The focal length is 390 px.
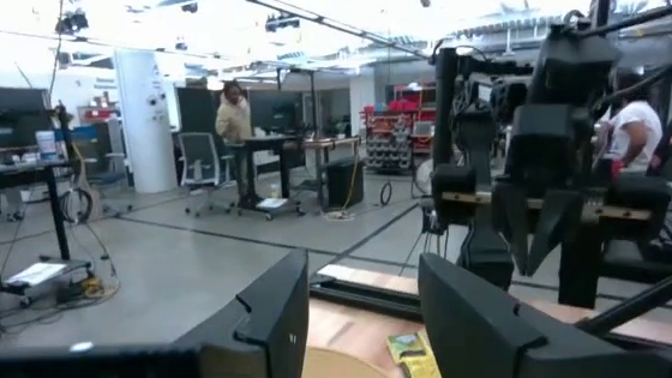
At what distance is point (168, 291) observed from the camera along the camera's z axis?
2.878 m

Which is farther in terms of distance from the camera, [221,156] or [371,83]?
[371,83]

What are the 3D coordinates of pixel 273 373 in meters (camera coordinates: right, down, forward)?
(-0.011, 0.031, 0.065)

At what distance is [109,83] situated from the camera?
19.018 ft

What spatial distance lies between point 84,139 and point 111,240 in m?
2.065

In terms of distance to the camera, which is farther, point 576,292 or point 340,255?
point 340,255

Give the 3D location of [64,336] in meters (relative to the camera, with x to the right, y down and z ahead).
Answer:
(-1.668, 0.906, 2.324)

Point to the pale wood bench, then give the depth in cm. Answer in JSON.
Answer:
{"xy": [342, 323], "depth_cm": 72.7}

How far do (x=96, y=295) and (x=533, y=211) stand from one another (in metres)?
3.292

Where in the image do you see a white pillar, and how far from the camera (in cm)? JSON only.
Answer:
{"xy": [143, 118], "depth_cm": 584.2}

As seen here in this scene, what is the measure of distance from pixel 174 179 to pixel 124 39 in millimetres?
2145

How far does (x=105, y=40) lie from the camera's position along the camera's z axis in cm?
546.7

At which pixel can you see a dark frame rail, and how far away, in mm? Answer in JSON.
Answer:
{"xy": [367, 289], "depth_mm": 830}

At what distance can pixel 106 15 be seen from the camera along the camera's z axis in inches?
211.61

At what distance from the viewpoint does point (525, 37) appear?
223.94 inches

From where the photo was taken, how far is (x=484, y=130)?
0.697 meters

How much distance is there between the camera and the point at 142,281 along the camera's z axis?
10.084ft

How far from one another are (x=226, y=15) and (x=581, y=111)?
20.573 feet

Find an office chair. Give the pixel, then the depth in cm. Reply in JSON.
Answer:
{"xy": [201, 167], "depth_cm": 506.3}

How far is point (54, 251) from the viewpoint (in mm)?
3586

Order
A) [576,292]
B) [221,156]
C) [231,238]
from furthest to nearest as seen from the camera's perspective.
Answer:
[221,156] > [231,238] > [576,292]

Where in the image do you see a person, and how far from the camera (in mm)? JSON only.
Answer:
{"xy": [234, 118], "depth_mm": 4624}
